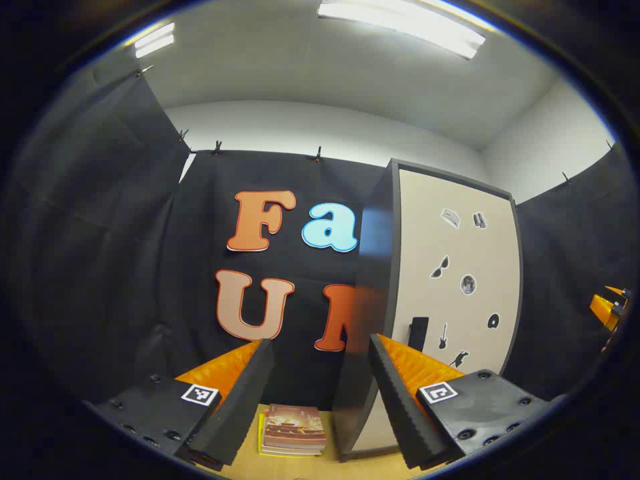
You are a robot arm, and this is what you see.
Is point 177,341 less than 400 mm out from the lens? no
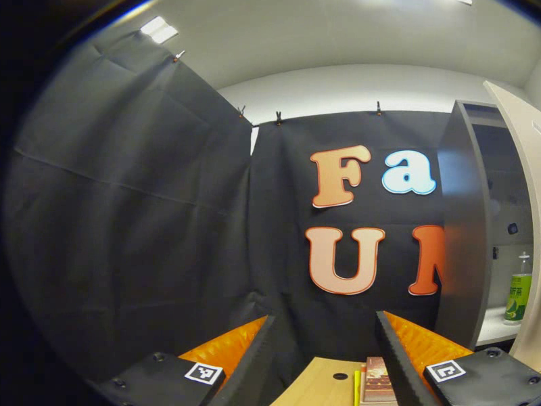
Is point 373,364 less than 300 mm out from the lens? no
